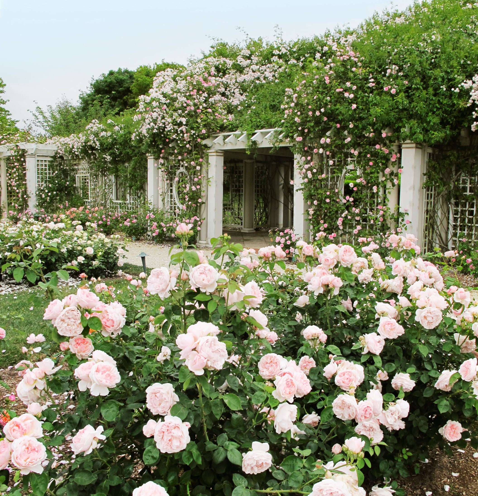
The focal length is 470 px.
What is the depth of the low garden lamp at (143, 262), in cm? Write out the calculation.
Edges: (144, 252), (143, 271)
Real size ~ 16.5 cm
Apparent size = sqrt((144 - 143)**2 + (271 - 252)**2) = 19 px
Distance = focal length * real size / apparent size = 470 * 16.5 / 19 = 408.2 cm
